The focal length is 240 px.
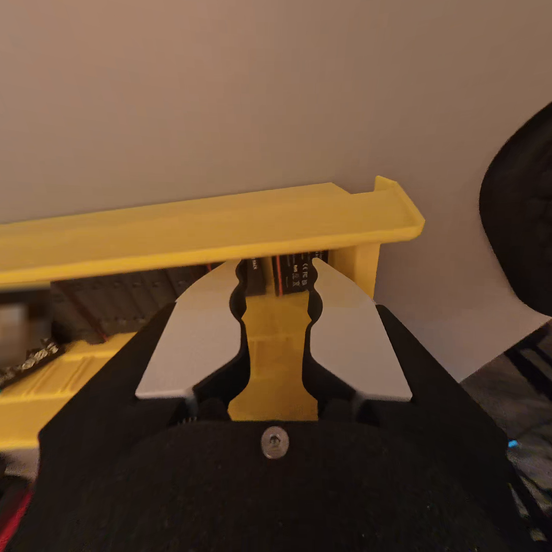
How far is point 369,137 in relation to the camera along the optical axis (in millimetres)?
139

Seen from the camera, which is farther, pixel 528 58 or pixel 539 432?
pixel 539 432

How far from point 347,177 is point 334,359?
0.403 ft

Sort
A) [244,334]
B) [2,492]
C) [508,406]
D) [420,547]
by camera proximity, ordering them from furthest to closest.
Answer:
[508,406], [2,492], [244,334], [420,547]

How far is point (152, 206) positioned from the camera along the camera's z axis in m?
0.158

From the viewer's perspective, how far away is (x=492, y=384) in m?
1.518

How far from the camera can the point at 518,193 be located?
0.140 meters

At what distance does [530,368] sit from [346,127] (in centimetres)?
73.0

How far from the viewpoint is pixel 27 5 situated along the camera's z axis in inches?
4.36

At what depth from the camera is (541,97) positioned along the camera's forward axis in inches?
5.03

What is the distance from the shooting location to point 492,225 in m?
0.162

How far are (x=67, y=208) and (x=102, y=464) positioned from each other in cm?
17.6

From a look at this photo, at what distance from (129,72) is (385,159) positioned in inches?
5.80

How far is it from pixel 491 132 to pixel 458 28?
5.6 centimetres

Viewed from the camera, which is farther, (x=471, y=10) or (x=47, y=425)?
(x=471, y=10)

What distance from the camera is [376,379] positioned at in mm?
65

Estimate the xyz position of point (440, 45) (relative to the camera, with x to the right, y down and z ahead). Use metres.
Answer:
(0.081, -0.113, 0.117)

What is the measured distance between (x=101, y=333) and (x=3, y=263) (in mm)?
103

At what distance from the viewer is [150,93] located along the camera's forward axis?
0.128 m

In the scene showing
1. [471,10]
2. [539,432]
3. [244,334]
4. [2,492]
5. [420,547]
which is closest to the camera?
[420,547]

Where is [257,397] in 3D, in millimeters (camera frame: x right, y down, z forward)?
(-10, 66, 129)

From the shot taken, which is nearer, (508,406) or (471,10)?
(471,10)

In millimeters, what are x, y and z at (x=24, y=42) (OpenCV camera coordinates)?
(-121, -113, 118)
